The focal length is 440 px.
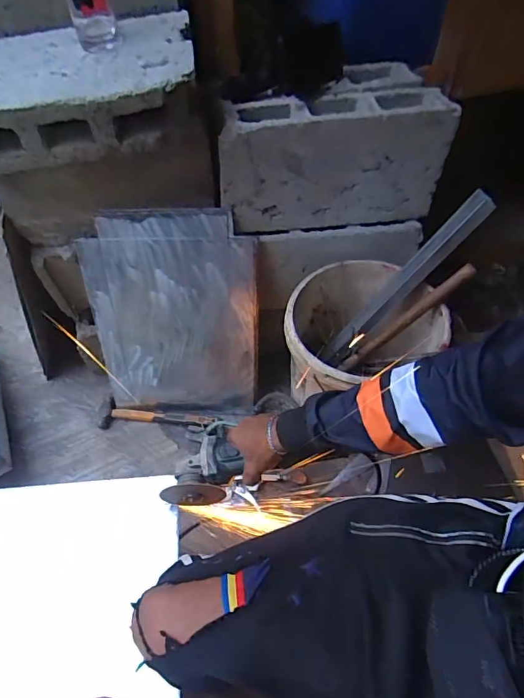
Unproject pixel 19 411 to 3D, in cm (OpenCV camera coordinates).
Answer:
(-64.0, 16.6, 109.5)

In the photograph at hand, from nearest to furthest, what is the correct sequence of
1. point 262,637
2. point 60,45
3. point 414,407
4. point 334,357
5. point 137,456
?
point 262,637
point 414,407
point 60,45
point 334,357
point 137,456

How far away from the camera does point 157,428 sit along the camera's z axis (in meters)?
1.071

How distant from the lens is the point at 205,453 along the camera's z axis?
634mm

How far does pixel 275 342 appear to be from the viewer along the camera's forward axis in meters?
1.158

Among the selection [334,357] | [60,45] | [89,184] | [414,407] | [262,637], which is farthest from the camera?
[334,357]

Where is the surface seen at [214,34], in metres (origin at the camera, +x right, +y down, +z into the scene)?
(-0.084, -0.523, 0.819)

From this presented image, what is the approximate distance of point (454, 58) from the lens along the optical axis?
3.240 ft

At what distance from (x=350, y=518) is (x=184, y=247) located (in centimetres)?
62.1

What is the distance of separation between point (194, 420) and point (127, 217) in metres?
0.485

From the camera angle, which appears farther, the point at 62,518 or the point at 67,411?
the point at 67,411

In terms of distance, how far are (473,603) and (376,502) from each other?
0.163 metres

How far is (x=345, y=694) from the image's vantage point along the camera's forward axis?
0.391 meters

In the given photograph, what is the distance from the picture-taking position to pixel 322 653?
15.76 inches

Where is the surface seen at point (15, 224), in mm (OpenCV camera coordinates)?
(-477, -235, 854)

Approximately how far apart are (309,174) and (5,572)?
0.835 metres

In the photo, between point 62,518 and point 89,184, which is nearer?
point 62,518

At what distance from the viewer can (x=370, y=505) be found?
0.475 metres

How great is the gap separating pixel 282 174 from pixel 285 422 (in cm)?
46.8

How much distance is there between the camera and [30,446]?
3.390 ft

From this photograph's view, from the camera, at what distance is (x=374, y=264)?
94.4 cm

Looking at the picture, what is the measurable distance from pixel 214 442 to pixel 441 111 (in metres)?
0.638

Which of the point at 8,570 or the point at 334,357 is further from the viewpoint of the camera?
the point at 334,357
